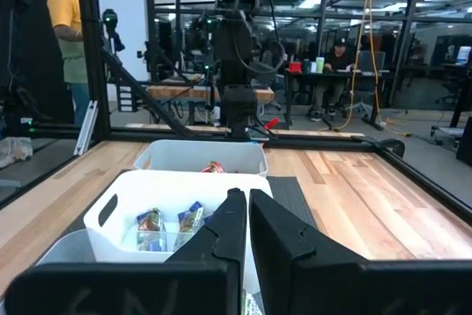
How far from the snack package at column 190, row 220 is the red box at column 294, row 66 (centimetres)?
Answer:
386.4
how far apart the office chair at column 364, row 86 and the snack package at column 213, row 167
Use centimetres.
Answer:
443.5
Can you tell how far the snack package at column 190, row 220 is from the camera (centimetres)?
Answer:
37.9
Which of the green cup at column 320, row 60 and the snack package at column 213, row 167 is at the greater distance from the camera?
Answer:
green cup
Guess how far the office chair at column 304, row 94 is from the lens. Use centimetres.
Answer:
425.2
